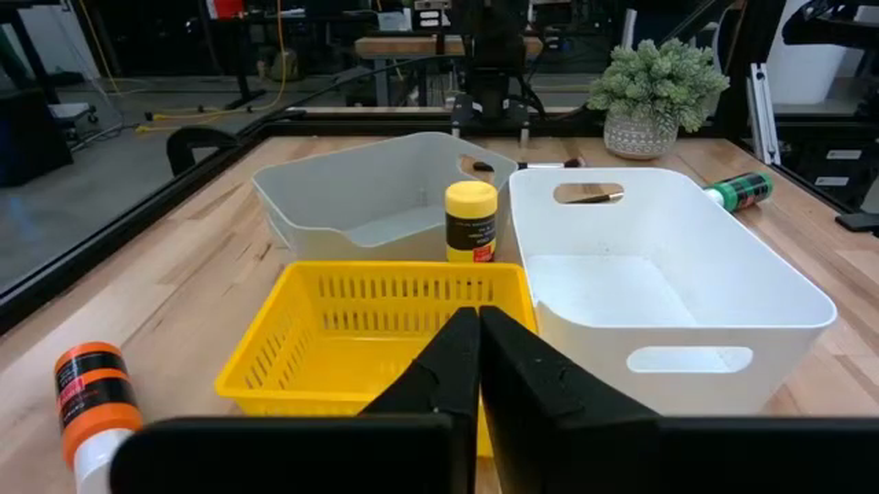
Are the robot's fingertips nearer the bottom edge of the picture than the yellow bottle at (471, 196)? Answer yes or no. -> Yes
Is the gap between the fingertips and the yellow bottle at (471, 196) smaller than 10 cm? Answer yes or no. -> No
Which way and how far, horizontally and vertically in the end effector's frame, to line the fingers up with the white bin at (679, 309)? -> 16.6 cm right, 9.8 cm down
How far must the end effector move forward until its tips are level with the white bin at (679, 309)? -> Approx. 19.9 cm
